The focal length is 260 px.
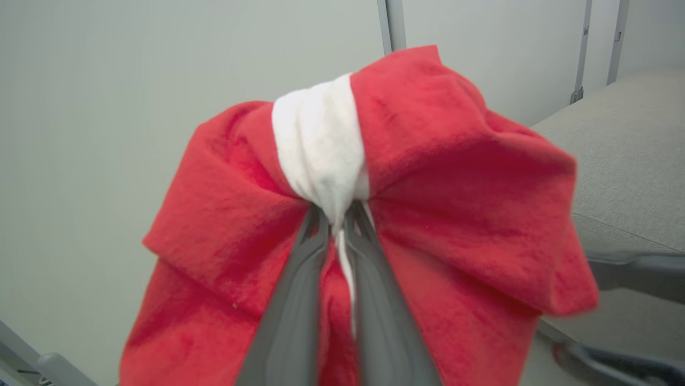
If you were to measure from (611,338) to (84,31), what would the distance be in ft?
3.07

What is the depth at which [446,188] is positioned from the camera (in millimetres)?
81

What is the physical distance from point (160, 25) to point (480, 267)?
0.60 meters

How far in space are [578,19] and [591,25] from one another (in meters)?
0.06

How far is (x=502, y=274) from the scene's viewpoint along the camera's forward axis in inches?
2.96

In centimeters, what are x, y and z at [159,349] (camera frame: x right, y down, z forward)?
(-6.9, 6.3, 9.5)

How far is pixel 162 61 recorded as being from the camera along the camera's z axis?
1.516 ft

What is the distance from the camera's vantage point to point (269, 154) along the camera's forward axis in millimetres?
93

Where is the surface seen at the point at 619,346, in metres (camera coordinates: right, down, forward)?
(0.397, 0.233, 0.345)

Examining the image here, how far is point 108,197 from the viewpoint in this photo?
0.48 metres

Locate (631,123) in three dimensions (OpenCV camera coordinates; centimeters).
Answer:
(57.9, -12.1, 49.2)

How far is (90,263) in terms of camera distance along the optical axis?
496mm

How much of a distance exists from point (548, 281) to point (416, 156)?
52 mm

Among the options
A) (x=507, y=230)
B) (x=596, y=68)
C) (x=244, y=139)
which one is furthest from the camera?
(x=596, y=68)

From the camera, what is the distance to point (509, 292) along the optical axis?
0.08m

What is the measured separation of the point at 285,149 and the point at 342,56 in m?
0.61

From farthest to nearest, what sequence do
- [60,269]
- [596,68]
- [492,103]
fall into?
1. [596,68]
2. [492,103]
3. [60,269]

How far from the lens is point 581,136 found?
1.648 feet

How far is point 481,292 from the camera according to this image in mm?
81

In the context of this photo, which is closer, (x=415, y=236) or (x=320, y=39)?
(x=415, y=236)

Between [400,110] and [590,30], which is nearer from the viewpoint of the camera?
[400,110]

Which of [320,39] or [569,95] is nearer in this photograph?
[320,39]

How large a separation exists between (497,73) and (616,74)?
65.2cm
